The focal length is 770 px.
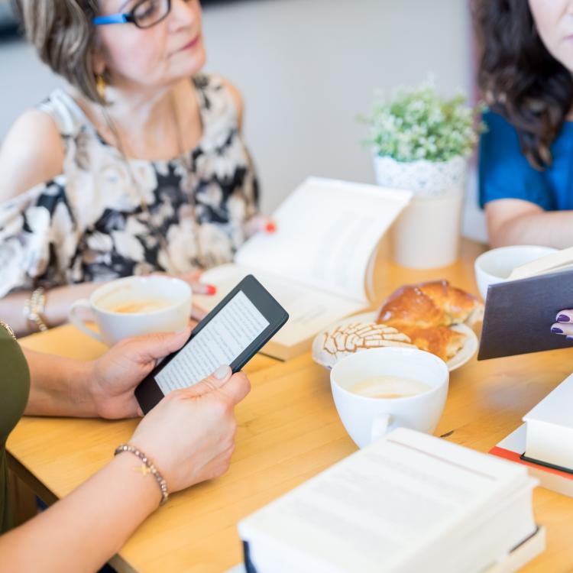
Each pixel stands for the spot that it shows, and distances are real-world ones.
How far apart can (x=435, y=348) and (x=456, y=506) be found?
0.40 metres

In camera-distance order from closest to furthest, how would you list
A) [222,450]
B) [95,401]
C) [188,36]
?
[222,450] → [95,401] → [188,36]

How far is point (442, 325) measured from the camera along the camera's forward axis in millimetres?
1023

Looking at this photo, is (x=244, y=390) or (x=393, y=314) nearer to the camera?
(x=244, y=390)

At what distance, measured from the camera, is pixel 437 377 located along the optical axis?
2.62 feet

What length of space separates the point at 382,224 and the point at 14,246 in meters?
0.65

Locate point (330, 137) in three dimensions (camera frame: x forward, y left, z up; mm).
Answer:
(2811, -161, 547)

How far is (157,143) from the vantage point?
1.60m

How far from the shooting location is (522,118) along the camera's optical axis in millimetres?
1475

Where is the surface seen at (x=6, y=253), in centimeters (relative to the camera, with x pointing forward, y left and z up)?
(135, 49, 6)

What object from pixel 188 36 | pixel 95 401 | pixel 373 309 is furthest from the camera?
pixel 188 36

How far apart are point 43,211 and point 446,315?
0.76 m

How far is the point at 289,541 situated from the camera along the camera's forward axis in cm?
56

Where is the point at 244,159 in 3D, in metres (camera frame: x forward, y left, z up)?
(1.74, 0.09, 0.29)

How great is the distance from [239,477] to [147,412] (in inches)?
6.0

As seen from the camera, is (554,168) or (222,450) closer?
(222,450)

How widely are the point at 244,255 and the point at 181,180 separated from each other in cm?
29

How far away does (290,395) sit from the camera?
0.97 meters

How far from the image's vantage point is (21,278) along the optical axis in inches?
53.5

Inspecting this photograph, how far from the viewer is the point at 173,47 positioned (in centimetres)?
143

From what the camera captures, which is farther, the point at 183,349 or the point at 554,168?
the point at 554,168

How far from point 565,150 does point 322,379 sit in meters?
0.79

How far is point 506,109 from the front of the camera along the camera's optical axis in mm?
1502
